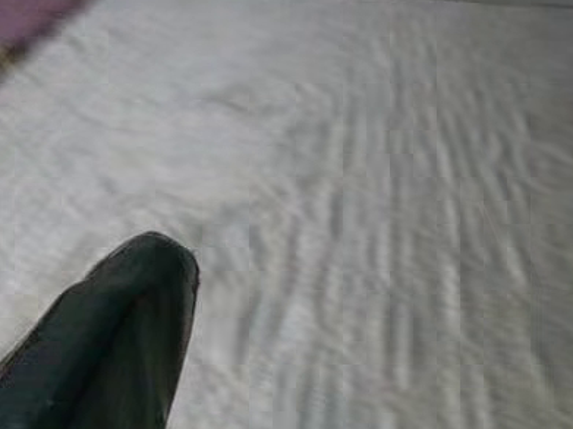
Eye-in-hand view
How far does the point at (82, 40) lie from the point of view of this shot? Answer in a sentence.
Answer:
The point at (82, 40) lies at roughly 113.3 centimeters from the camera.
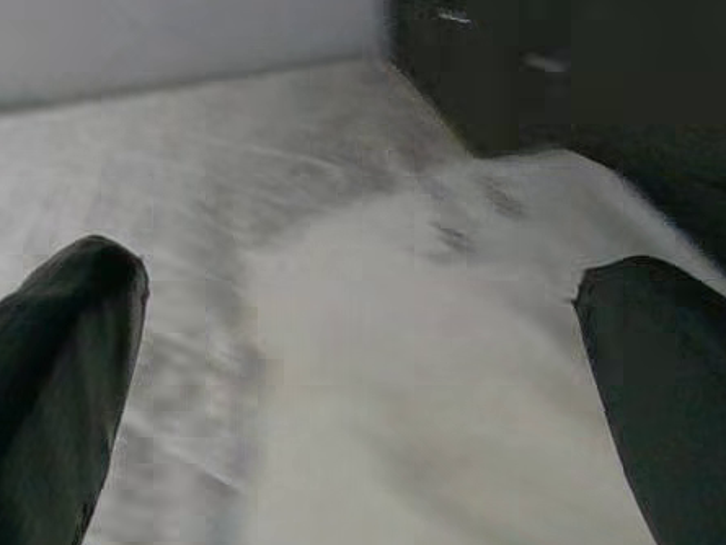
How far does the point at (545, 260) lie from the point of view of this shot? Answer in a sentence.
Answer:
The point at (545, 260) lies at roughly 41.0 centimeters from the camera.
